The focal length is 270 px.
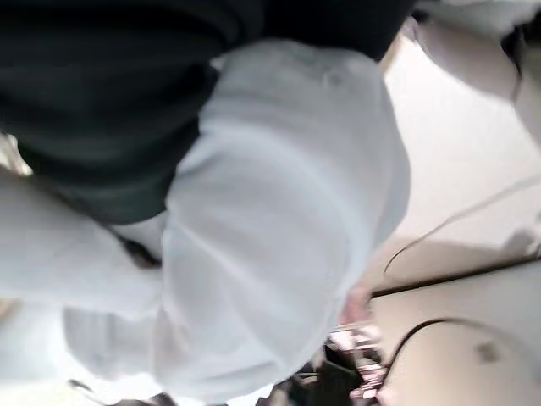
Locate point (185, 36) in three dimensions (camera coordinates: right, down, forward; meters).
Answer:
(-0.025, -0.049, 0.081)

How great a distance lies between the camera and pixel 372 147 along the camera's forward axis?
0.367 feet

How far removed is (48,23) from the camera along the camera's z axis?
0.224ft

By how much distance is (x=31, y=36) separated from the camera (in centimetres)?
6.8

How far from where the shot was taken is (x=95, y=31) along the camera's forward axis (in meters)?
0.072

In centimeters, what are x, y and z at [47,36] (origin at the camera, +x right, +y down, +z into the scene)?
(-5.9, -4.4, 6.9)

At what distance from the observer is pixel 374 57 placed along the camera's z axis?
13.1cm

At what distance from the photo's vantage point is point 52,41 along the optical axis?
70mm

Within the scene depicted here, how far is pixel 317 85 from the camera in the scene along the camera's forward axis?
11.1 centimetres

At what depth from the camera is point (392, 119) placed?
10.4 cm

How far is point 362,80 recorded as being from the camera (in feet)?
0.391
